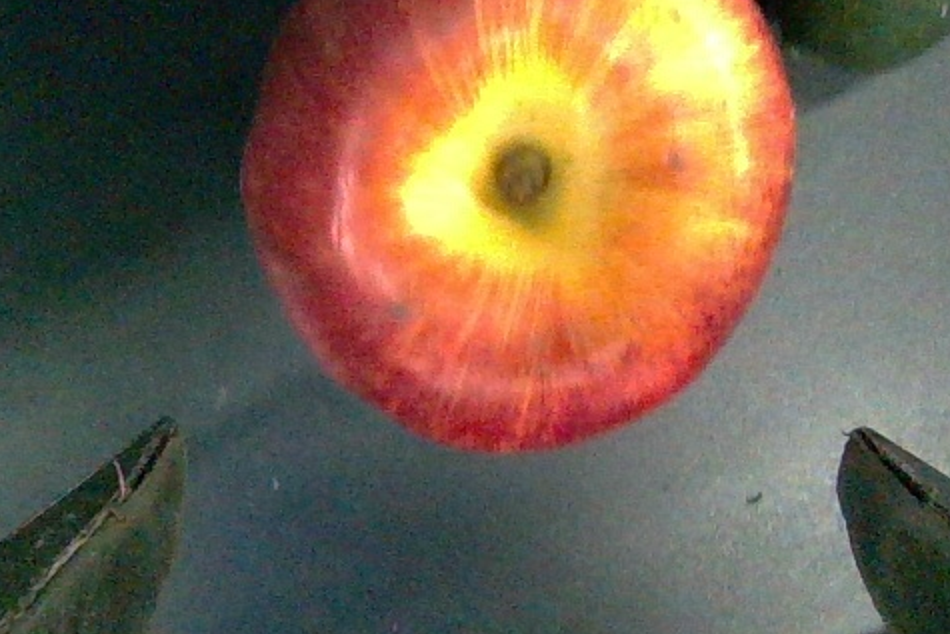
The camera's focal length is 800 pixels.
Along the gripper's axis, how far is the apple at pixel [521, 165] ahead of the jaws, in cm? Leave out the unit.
1.2
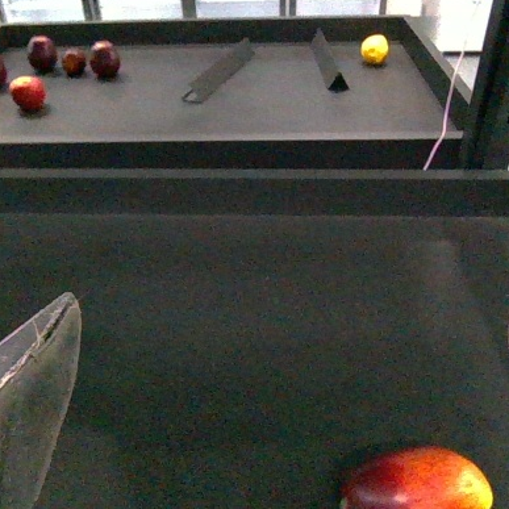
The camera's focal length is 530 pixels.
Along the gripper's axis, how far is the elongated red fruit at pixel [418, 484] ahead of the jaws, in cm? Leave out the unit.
16.4
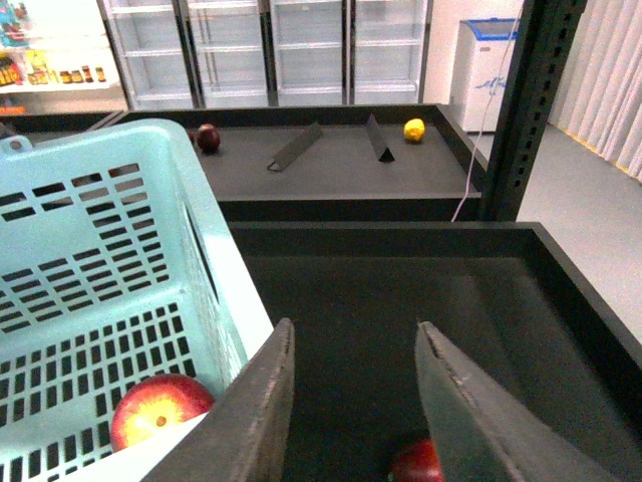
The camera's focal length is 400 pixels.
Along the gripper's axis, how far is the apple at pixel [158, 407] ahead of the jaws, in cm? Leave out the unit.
11.5
